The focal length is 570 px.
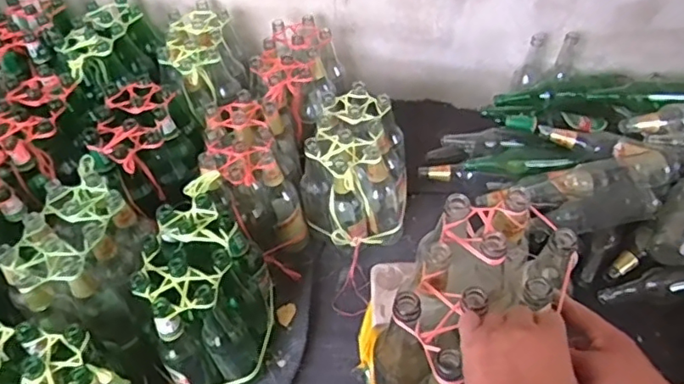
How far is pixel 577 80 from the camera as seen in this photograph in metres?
1.235

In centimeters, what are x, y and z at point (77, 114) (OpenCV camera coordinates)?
(-58.7, -17.5, 126.2)

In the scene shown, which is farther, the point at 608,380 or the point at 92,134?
the point at 92,134

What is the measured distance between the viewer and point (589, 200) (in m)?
1.138

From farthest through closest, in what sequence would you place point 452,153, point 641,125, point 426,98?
point 426,98 → point 452,153 → point 641,125

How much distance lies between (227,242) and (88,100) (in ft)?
1.979

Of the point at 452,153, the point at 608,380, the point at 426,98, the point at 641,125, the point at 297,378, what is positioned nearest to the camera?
the point at 608,380

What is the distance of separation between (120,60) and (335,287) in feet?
2.404

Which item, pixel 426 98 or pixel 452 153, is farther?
pixel 426 98

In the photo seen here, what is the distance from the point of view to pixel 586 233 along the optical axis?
3.811 ft

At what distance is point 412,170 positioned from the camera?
131.5cm

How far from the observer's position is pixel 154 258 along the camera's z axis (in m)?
0.905

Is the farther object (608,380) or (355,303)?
(355,303)

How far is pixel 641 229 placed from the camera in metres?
1.183

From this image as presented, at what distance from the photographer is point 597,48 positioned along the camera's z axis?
1312 millimetres

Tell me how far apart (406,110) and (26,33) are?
3.006 feet

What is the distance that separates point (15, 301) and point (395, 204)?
713mm

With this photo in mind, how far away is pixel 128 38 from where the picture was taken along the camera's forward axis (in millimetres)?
1343

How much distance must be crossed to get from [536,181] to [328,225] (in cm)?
43.8

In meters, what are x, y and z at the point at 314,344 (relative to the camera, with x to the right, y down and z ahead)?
(-0.051, 0.286, 1.075)

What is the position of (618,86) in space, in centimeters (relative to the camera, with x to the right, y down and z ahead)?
(63.5, -24.2, 128.0)

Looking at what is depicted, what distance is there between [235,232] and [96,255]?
23.3 cm

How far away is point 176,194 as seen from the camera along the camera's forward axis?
117.5cm
